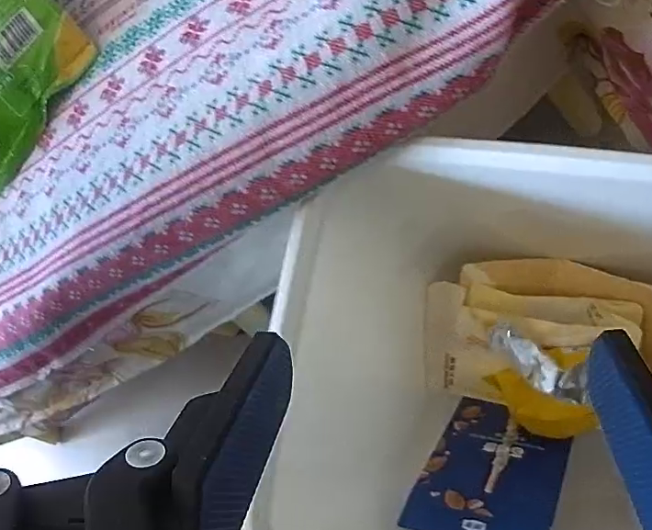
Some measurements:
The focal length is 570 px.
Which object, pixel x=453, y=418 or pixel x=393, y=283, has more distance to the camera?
pixel x=453, y=418
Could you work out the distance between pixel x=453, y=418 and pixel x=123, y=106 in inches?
11.8 inches
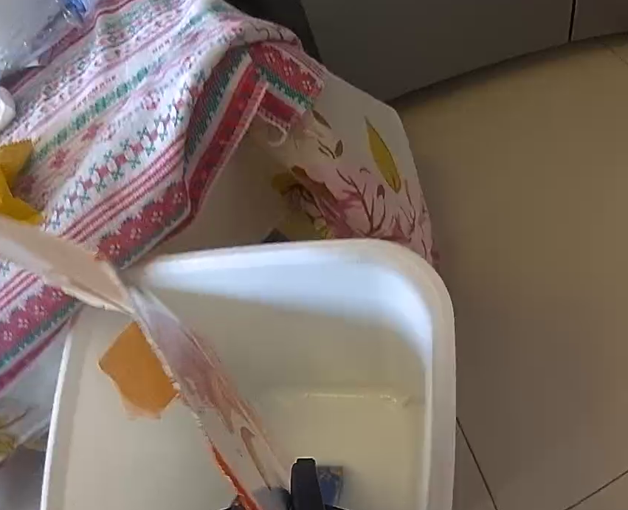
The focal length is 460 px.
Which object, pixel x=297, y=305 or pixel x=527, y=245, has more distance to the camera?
pixel x=527, y=245
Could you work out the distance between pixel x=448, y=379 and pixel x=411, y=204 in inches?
8.4 inches
